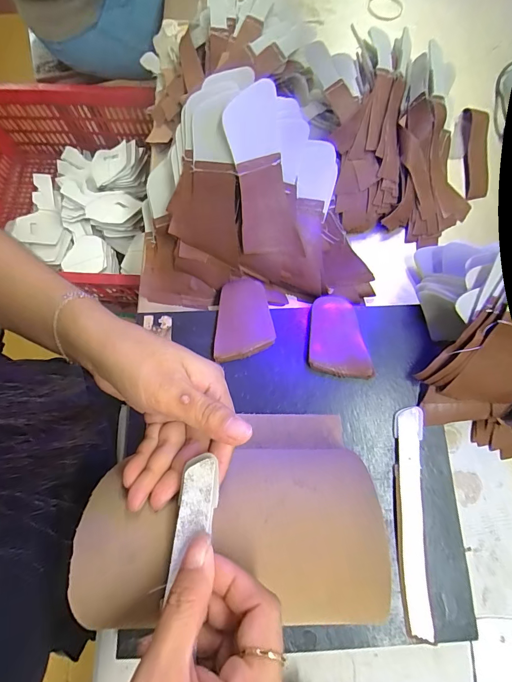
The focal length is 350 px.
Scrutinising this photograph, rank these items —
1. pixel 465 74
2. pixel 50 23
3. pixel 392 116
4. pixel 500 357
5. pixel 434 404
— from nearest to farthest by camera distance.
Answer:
pixel 500 357 → pixel 434 404 → pixel 392 116 → pixel 465 74 → pixel 50 23

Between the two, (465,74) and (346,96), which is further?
(465,74)

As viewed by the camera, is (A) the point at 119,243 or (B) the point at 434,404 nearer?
(B) the point at 434,404

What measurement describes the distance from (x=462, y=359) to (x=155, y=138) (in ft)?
1.447

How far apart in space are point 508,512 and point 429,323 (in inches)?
7.65

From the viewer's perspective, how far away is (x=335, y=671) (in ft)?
1.018

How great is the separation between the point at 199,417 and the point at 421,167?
1.284ft

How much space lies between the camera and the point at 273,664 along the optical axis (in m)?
0.147

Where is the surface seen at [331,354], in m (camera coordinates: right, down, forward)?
(0.076, 0.013, 0.359)

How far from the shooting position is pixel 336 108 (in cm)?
41.5

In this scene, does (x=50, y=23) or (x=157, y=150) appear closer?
(x=157, y=150)

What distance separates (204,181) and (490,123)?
370 millimetres

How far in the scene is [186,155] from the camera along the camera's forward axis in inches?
13.46

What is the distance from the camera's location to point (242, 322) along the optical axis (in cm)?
36.3

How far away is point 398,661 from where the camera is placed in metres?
0.309

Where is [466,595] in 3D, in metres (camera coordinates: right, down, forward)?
(0.180, 0.217, 0.303)

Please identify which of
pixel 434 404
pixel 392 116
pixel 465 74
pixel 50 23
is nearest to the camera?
pixel 434 404

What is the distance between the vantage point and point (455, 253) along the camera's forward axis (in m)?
0.365

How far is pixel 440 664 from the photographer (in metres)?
0.306

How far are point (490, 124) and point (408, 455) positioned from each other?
1.364 feet

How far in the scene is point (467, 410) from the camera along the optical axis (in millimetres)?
337

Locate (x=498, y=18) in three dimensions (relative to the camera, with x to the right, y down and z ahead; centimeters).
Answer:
(32.9, -43.8, 48.1)

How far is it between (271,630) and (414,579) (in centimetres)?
21.3
